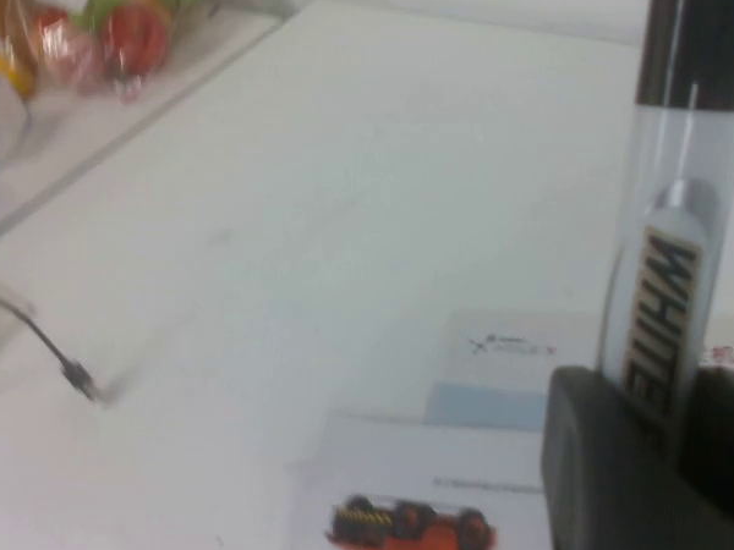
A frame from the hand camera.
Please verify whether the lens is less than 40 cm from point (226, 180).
Nope.
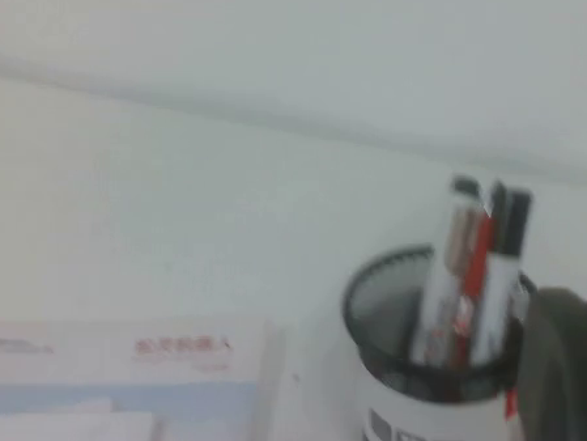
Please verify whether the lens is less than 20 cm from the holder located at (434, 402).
Nope.
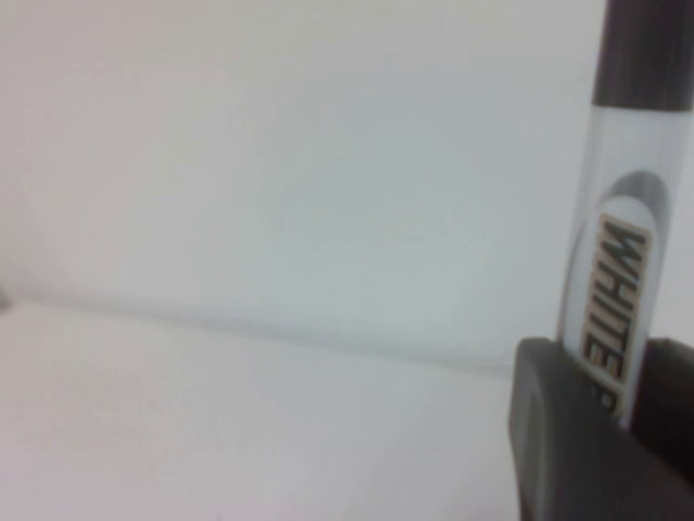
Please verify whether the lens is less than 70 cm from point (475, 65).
Yep.
